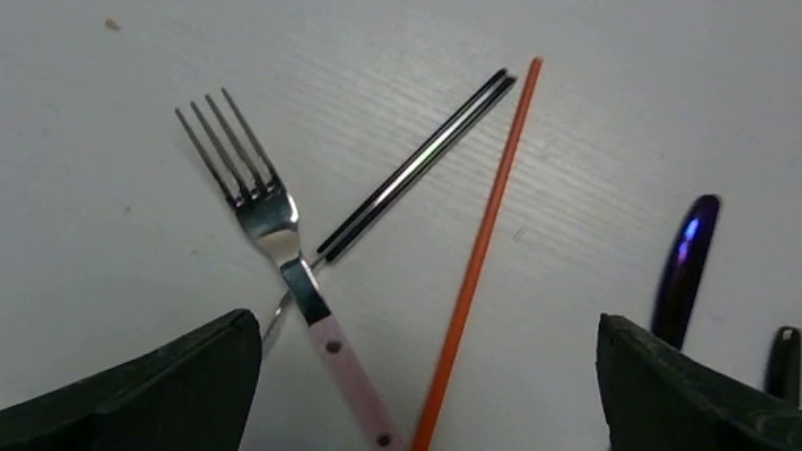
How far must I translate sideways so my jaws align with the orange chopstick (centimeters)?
right: 1.8 centimetres
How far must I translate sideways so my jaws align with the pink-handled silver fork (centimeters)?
left: 5.3 centimetres
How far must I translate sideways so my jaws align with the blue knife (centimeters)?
right: 11.4 centimetres
